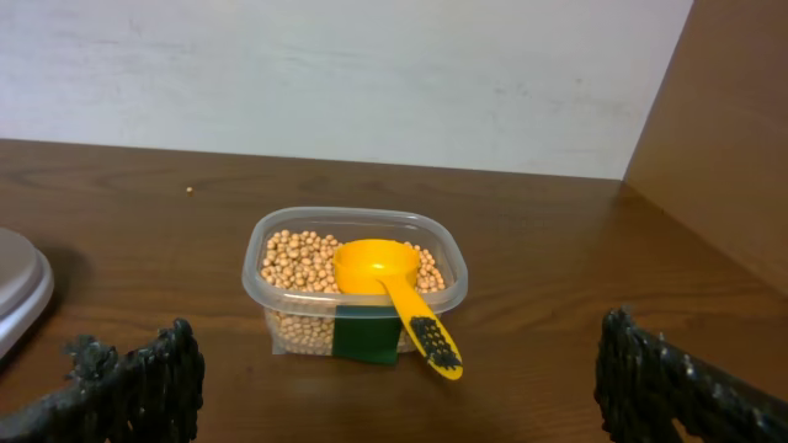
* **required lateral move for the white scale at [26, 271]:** left
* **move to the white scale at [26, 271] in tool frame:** 26.6 centimetres to the left, 8.3 centimetres down and 17.3 centimetres forward
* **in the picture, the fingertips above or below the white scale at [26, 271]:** below
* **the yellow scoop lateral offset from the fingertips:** 1.2 centimetres to the left
